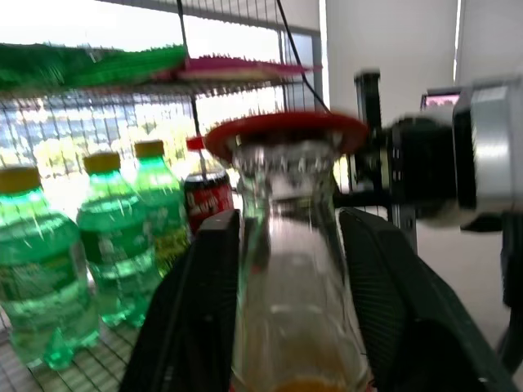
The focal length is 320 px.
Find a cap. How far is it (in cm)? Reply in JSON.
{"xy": [17, 179], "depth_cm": 22.4}
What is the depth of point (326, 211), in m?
0.09
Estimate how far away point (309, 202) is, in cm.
8.8
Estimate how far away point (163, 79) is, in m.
0.21
